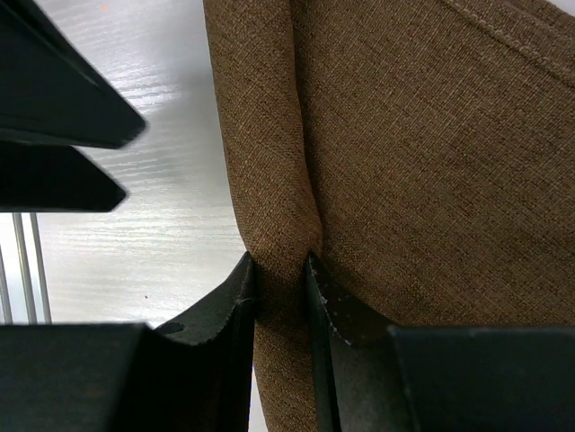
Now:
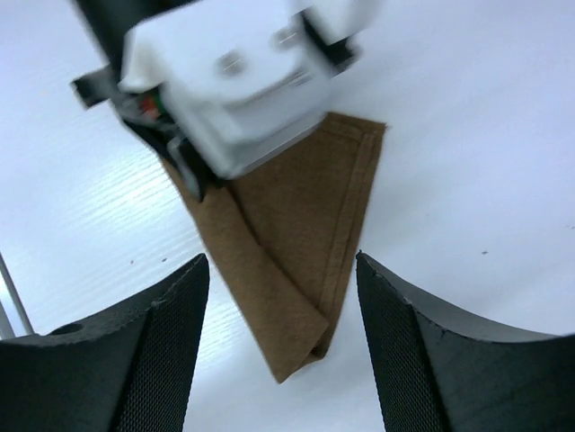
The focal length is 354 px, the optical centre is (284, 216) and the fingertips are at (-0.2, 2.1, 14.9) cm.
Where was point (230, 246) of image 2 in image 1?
[271, 371]
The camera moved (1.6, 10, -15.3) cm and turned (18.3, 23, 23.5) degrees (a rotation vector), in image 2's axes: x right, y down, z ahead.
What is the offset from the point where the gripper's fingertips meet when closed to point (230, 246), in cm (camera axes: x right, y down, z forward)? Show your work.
Match in image 1: (271, 371)
Lens distortion: small
Corrected for the turn = (271, 371) rotated by (-18.3, -23, -23.5) degrees = (216, 573)
Disparity in y = 573 − 246 = 327 px
Pixels from centre = 573 − 216 = 357 px
Depth = (focal length × move down − pixels from centre × move ahead) ÷ disparity = (354 × 10 − 357 × (-15.3)) ÷ 327 = (3540 − (-5462.1)) ÷ 327 = 9002.1 ÷ 327 = 27.5 cm
Right of the camera = (x − centre x) × depth ÷ focal length = (230 − 284) × 27.5 ÷ 354 = -4.2 cm
Down from the camera = (y − centre y) × depth ÷ focal length = (246 − 216) × 27.5 ÷ 354 = 2.3 cm
From the fingertips = (right, down, depth) − fingertips = (-4.2, 2.3, 27.5) − (-0.2, 2.1, 14.9) = (-4.0, 0.2, 12.6) cm
Would closing now pinch that exact spot? no
